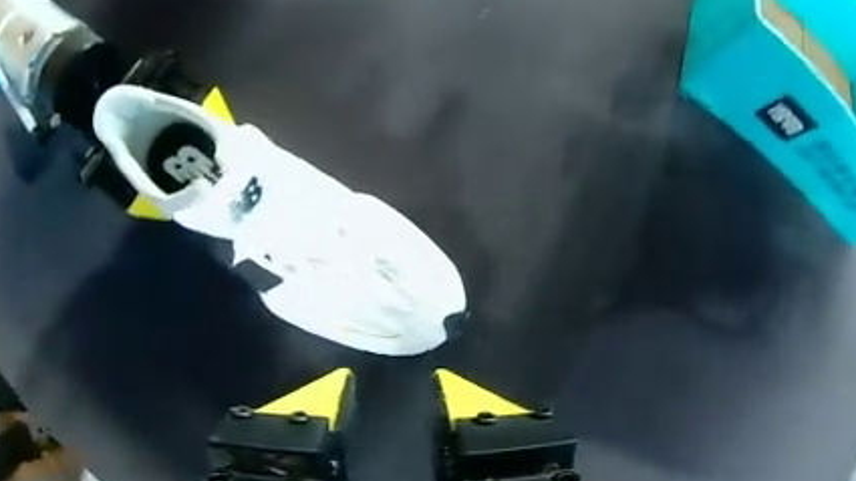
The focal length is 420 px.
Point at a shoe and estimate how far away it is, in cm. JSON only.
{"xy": [331, 256], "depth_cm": 25.4}
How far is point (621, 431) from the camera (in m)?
0.301
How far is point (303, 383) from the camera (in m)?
0.316
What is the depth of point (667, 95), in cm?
34.8
